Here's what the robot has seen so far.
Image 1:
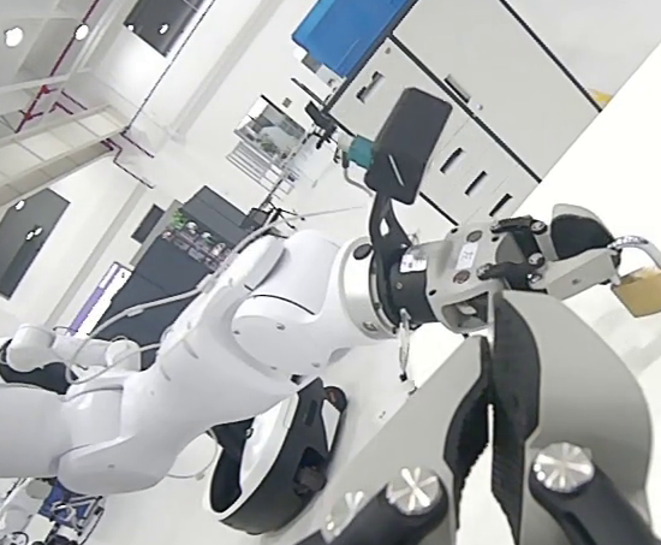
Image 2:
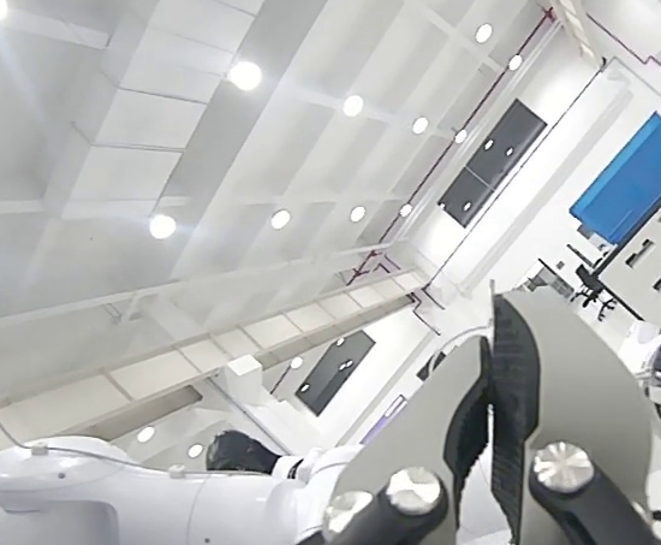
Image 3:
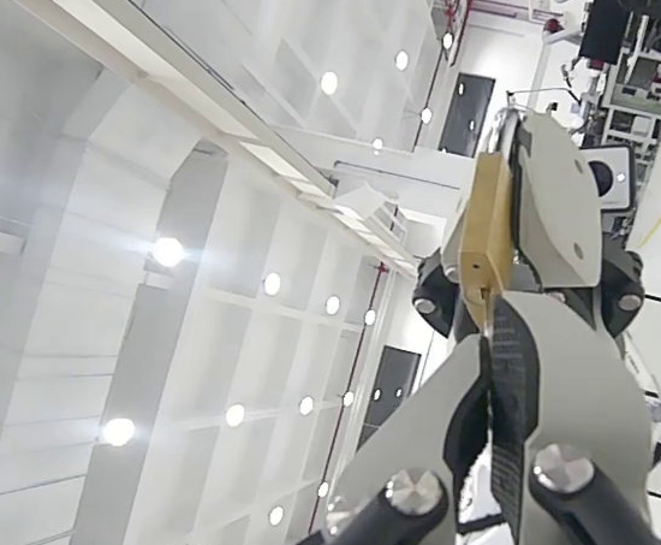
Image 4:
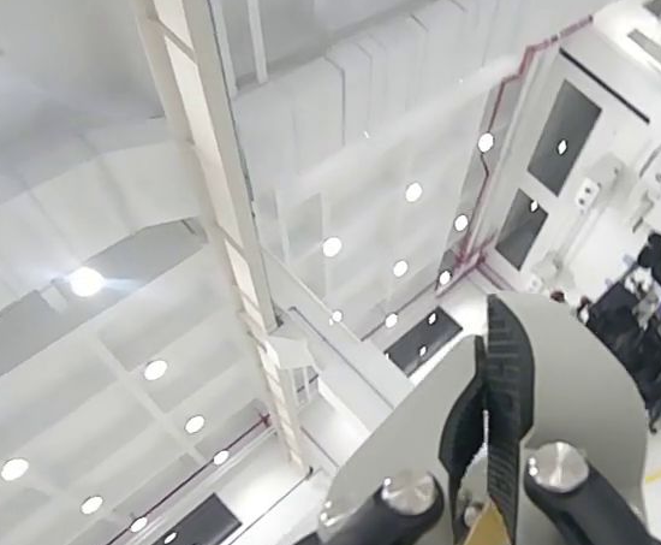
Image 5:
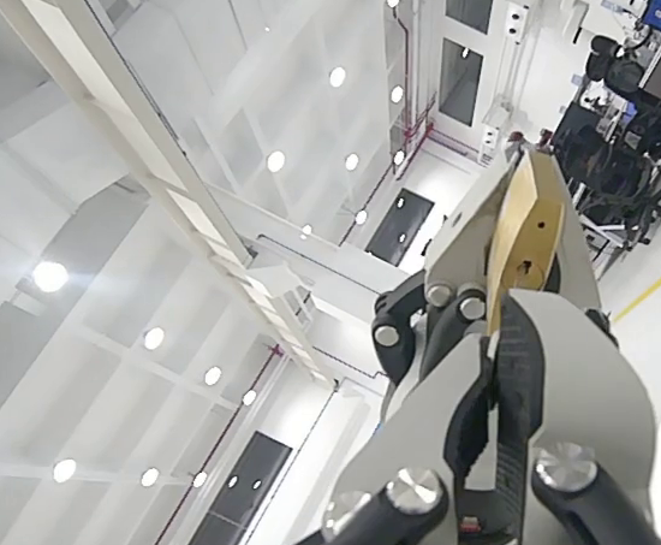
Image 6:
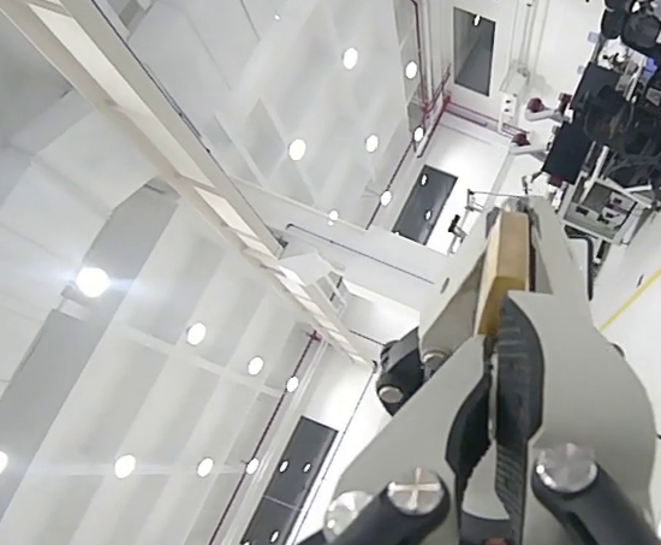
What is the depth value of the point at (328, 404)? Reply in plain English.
The point at (328, 404) is at a depth of 660 cm.

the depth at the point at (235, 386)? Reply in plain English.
In camera coordinates, the point at (235, 386) has a depth of 641 cm.

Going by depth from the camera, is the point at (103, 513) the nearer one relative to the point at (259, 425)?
Yes

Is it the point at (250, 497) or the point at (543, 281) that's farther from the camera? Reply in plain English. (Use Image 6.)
Given the point at (250, 497) and the point at (543, 281), the farther one from the lens is the point at (250, 497).

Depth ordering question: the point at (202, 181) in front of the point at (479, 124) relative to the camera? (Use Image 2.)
Yes

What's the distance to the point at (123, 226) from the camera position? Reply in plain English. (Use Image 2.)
The image puts the point at (123, 226) at a depth of 455 cm.

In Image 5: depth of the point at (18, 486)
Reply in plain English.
The camera is separated from the point at (18, 486) by 441 cm.

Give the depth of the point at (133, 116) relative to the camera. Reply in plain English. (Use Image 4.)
Looking through the camera, the point at (133, 116) is about 402 cm away.

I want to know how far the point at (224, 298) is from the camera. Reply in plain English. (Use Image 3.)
The point at (224, 298) lies at roughly 495 cm from the camera.

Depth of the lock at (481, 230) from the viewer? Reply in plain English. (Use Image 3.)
The distance between the lens and the lock at (481, 230) is 16 cm.

